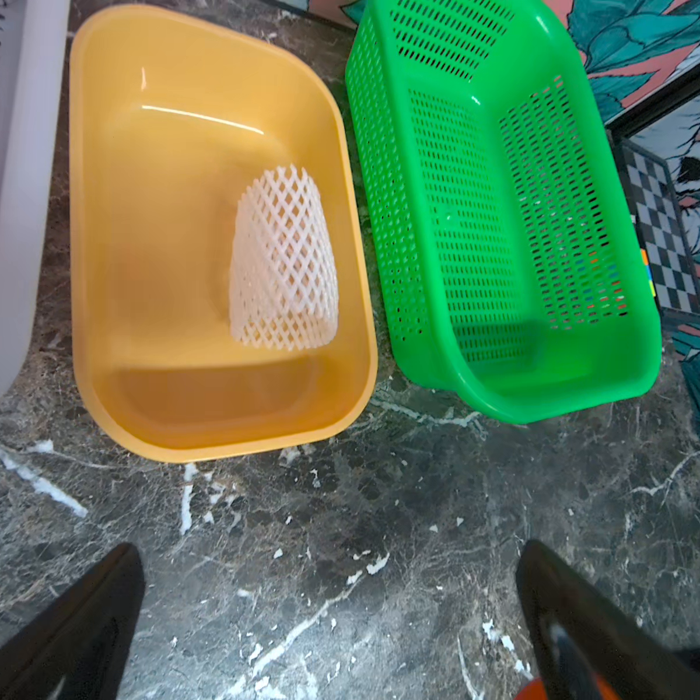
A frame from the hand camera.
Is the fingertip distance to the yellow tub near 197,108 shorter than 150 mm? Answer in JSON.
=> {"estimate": false}
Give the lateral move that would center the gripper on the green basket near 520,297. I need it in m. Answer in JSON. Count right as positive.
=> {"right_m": 0.210}
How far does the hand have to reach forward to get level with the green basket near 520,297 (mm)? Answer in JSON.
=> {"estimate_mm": 334}
